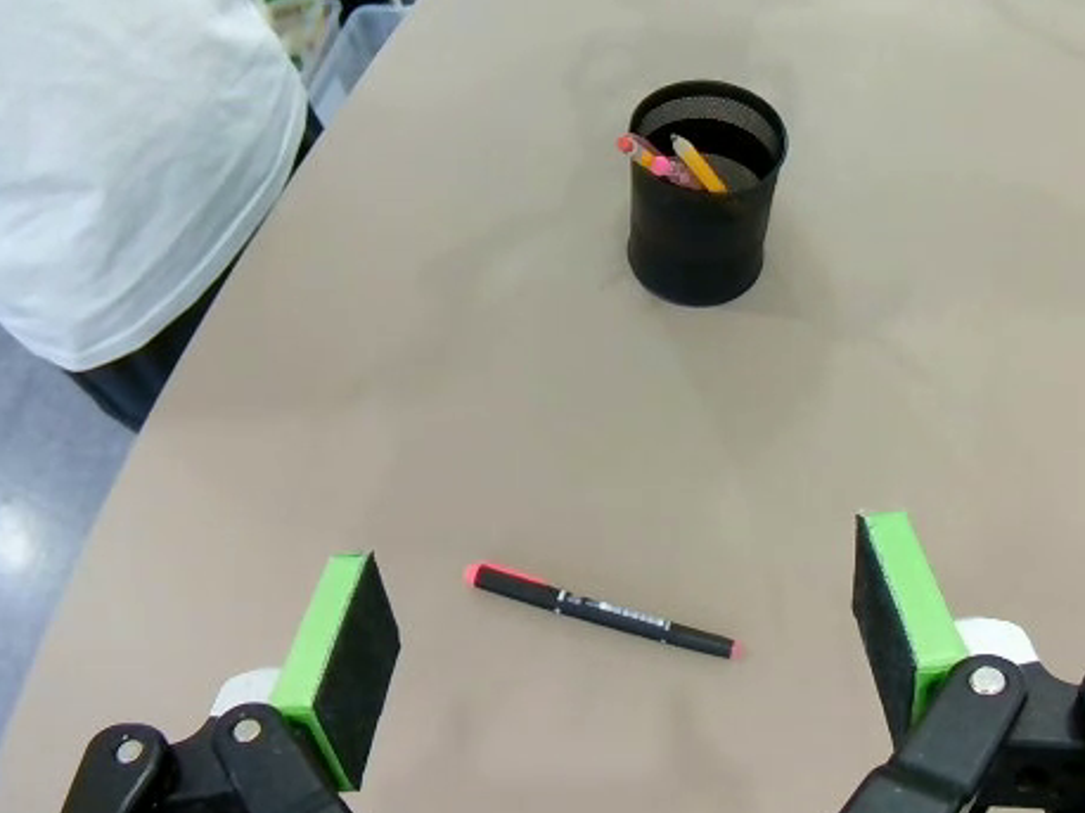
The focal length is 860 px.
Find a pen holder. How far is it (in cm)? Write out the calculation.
Location: (695, 240)
Opposite edges: (705, 305), (709, 82)
Size in pixels = √((709 - 705)² + (305 - 82)²) = 223 px
Physical size ≈ 12.6 cm
Depth = focal length · physical size / size in pixels = 860 · 12.6 / 223 = 48.6 cm
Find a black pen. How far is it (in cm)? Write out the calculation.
Location: (501, 581)
Opposite edges: (467, 570), (741, 656)
Size in pixels = √((741 - 467)² + (656 - 570)²) = 287 px
Physical size ≈ 13.9 cm
Depth = focal length · physical size / size in pixels = 860 · 13.9 / 287 = 41.7 cm
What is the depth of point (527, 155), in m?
0.565
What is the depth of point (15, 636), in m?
1.285
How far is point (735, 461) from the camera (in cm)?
44.4
